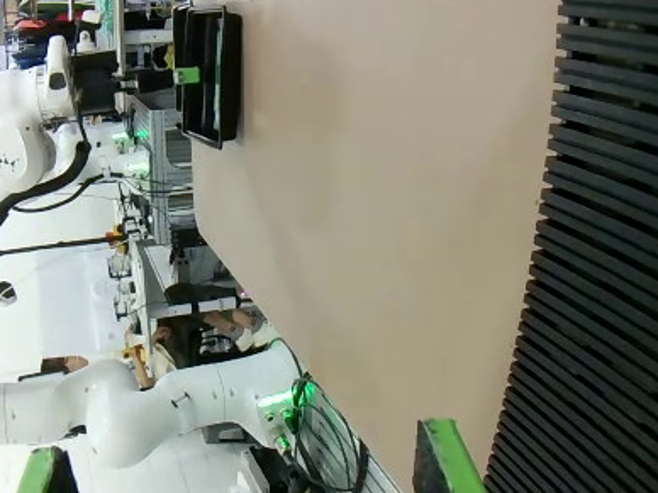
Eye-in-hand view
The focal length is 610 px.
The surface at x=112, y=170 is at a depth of 259.0 cm.
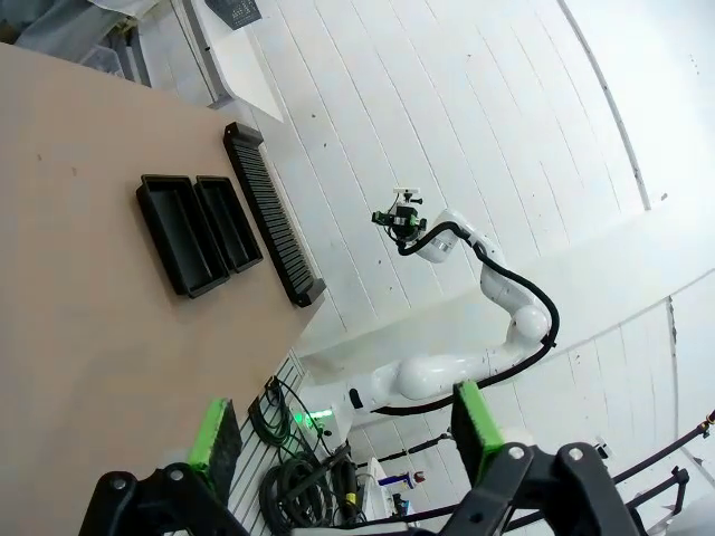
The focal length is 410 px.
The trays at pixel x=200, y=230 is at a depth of 63.9 cm.
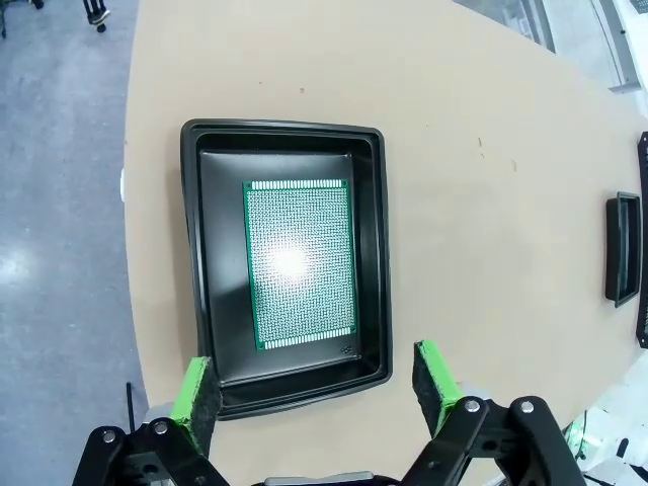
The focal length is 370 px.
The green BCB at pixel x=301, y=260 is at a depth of 26.5 cm.
